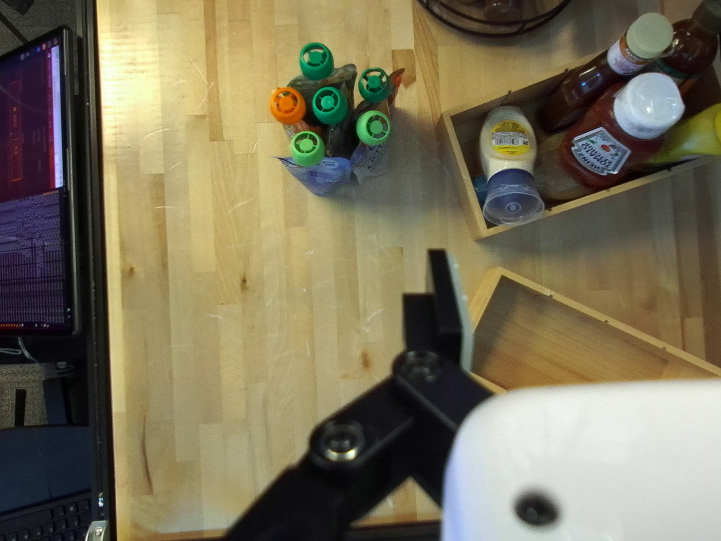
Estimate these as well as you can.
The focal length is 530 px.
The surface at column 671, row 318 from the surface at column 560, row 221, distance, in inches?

It comes to 7.1 inches.

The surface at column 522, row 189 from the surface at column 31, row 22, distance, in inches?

It comes to 66.1 inches.

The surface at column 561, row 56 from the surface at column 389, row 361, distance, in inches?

It comes to 16.9 inches.

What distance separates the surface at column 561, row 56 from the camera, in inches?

It's roughly 24.9 inches from the lens.

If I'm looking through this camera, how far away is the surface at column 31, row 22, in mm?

The depth is 1590 millimeters.

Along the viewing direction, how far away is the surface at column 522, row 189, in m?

Maybe 0.527 meters.

